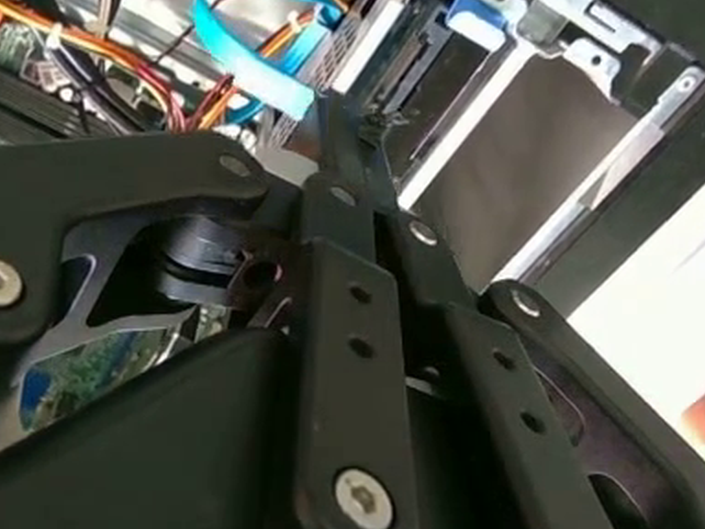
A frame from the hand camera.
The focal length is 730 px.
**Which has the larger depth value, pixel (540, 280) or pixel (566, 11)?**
pixel (540, 280)

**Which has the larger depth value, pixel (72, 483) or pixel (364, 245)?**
pixel (364, 245)

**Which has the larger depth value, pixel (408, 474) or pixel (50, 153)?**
pixel (50, 153)

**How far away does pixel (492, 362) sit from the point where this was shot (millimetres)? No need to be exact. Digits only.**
96

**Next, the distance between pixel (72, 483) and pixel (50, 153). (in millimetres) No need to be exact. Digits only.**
48

